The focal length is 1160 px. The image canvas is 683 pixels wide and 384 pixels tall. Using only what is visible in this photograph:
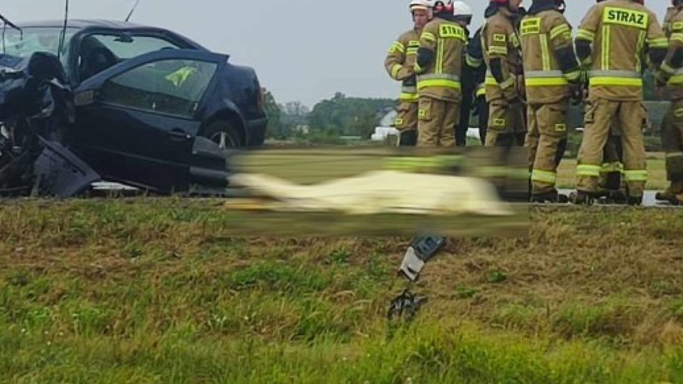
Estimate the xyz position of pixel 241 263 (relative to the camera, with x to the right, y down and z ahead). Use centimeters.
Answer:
(-67, 48, 785)

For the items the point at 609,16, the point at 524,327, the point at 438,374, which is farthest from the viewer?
the point at 609,16

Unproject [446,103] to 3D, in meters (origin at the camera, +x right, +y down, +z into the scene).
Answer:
(1.09, -0.93, 12.22)

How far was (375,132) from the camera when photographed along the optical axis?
7.57ft

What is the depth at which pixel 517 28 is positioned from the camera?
1221cm

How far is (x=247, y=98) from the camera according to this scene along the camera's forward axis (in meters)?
10.2

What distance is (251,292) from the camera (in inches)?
294

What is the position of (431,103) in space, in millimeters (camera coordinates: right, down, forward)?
(939, -927, 12162)

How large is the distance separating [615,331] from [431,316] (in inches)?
41.9

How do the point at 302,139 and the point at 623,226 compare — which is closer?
the point at 302,139

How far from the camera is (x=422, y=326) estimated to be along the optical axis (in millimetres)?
6566

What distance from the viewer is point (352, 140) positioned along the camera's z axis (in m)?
1.83

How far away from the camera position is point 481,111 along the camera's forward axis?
13.1m

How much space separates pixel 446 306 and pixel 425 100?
516cm

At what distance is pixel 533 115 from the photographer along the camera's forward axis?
11468 millimetres

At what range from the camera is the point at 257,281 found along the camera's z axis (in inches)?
299

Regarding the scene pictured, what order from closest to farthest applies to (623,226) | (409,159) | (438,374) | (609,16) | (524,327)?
(409,159) < (438,374) < (524,327) < (623,226) < (609,16)

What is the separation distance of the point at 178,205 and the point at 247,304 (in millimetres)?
2391

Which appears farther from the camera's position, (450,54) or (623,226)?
(450,54)

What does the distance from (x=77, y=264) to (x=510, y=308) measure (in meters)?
2.91

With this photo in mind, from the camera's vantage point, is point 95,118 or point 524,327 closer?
point 524,327

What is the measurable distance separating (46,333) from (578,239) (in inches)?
154

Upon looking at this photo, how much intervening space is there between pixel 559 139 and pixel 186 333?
227 inches
